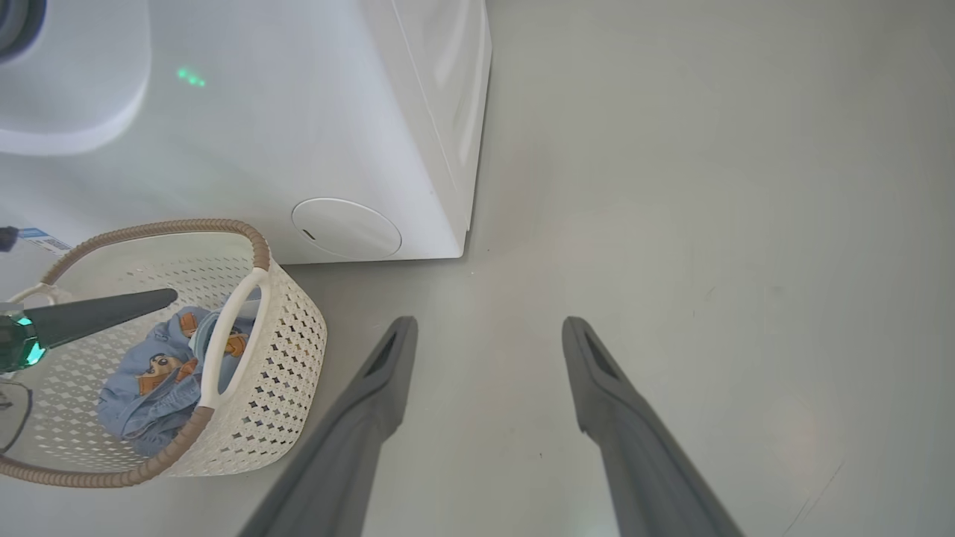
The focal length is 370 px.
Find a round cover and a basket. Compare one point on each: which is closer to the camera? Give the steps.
Round cover: at (345, 227), depth ≈ 36.6 cm
Basket: at (283, 328), depth ≈ 31.0 cm
Depths: 31.0 < 36.6
Answer: basket
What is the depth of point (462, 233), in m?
0.394
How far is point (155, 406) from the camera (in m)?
0.328
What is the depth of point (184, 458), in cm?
22.8
